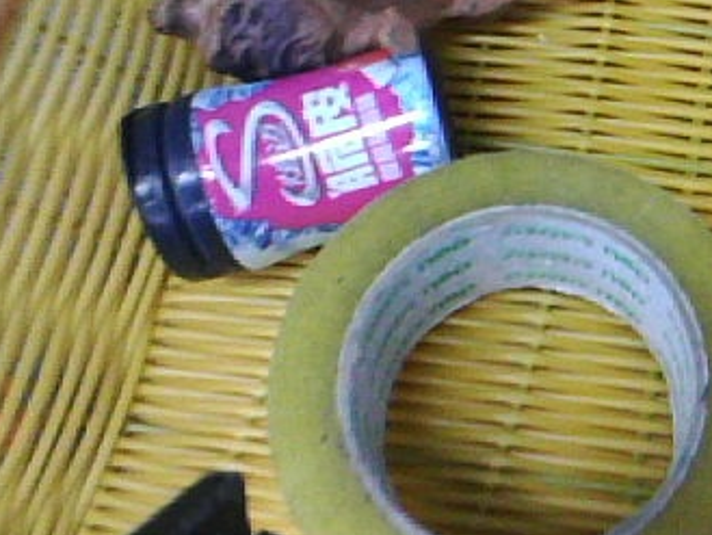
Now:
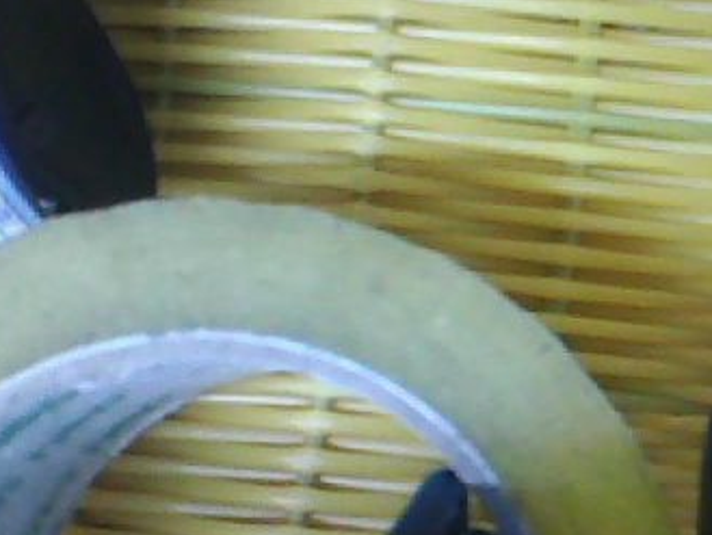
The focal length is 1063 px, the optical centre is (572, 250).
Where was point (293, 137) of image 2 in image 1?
hidden
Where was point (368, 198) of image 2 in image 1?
hidden
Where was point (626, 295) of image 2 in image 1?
out of view
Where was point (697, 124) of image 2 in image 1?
out of view
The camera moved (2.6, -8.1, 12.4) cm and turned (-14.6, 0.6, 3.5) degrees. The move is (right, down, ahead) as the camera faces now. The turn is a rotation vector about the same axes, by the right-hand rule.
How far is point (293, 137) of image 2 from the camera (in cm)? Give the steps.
Same point in image 1: hidden, so can't triangulate
Depth: about 16.4 cm
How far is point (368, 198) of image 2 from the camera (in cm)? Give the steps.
Same point in image 1: hidden, so can't triangulate
Depth: about 16.3 cm
